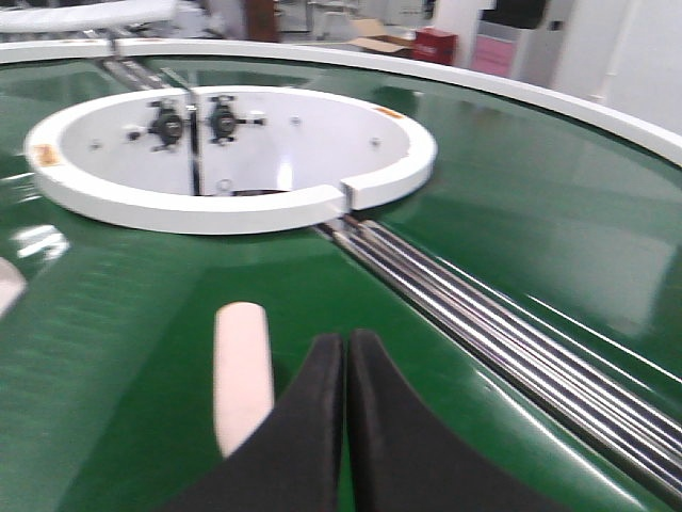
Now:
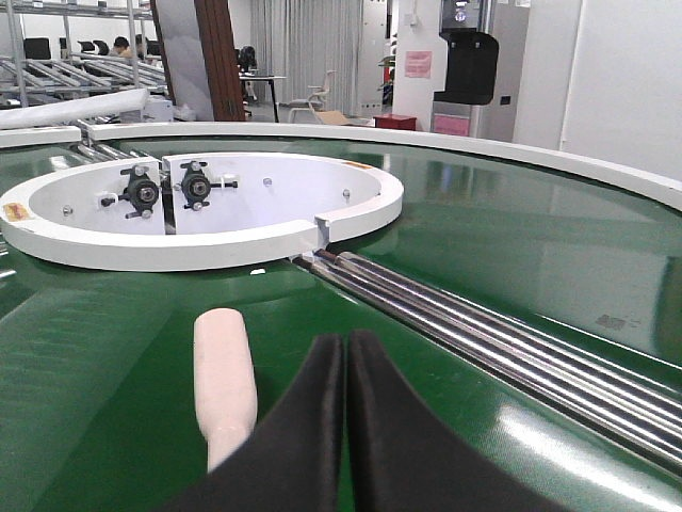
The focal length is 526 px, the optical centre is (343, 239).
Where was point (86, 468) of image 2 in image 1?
[113, 454]
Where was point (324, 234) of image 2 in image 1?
[349, 200]
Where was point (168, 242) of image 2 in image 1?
[195, 205]
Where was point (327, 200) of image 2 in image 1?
[355, 145]
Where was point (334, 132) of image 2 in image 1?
[368, 62]
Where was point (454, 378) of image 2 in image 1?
[462, 382]
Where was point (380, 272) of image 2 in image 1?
[401, 247]
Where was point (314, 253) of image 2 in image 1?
[338, 218]
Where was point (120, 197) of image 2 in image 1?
[148, 131]
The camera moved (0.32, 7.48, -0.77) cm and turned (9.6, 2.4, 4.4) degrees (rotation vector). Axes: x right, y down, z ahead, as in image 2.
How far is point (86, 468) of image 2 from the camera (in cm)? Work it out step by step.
In image 1: (113, 454)
Lens distortion: small
Without the rotation = (113, 454) rotated by (-9.6, -2.4, -4.4) degrees = (86, 592)
Shift in y = 592 - 468 = 124 px
Pixels from centre = 592 - 239 = 353 px
Depth = (focal length × move down - pixels from centre × move ahead) / shift = (526 × 7.48 - 353 × (-0.77)) / 124 = (3934.48 - (-271.81)) / 124 = 4206.29 / 124 = 33.9 cm
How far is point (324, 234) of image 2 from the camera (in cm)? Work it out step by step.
In image 1: (349, 200)
Lens distortion: small
Without the rotation = (349, 200) rotated by (-9.6, -2.4, -4.4) degrees = (327, 289)
Shift in y = 289 - 234 = 55 px
Pixels from centre = 289 - 239 = 50 px
Depth = (focal length × move down - pixels from centre × move ahead) / shift = (526 × 7.48 - 50 × (-0.77)) / 55 = (3934.48 - (-38.5)) / 55 = 3972.98 / 55 = 72.2 cm
